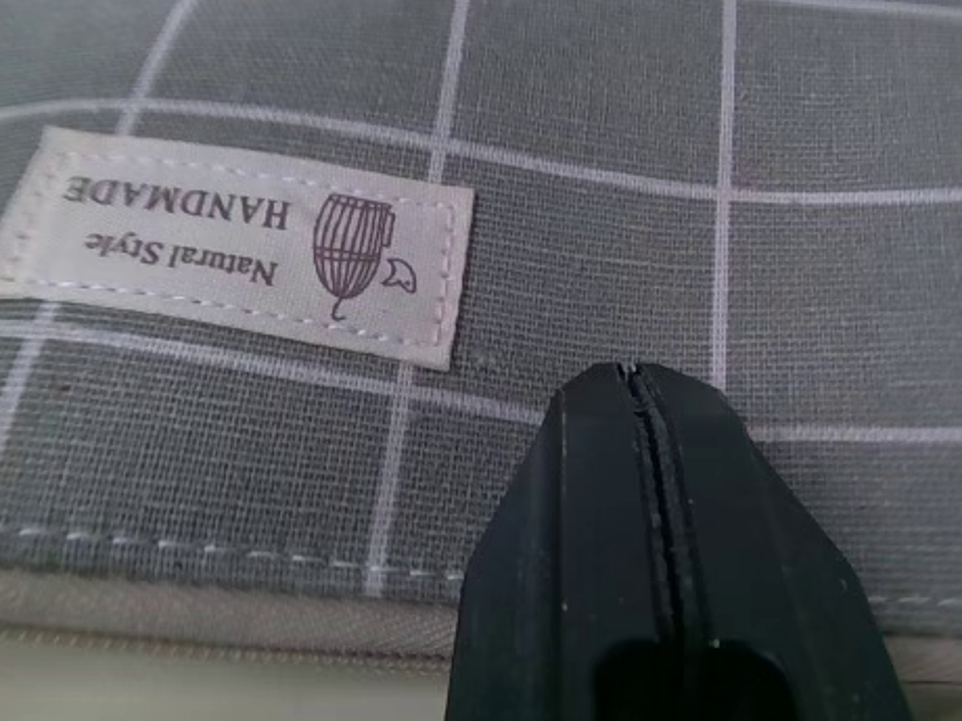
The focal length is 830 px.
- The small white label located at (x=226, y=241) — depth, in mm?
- 102 millimeters, roughly.
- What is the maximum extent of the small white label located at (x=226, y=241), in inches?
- Looks like 2.3 inches.
